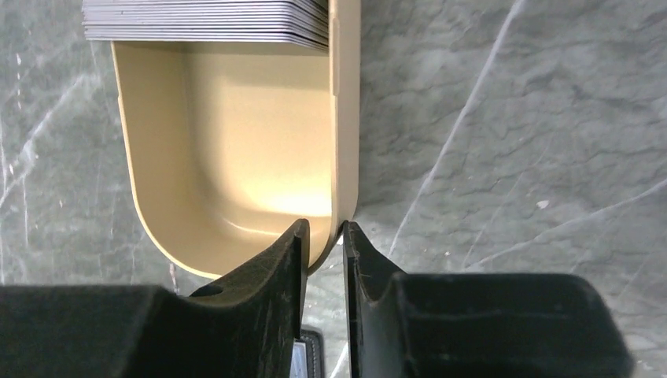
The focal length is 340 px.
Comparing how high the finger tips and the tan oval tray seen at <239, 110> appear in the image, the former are lower.
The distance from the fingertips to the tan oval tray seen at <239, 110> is 79 millimetres.
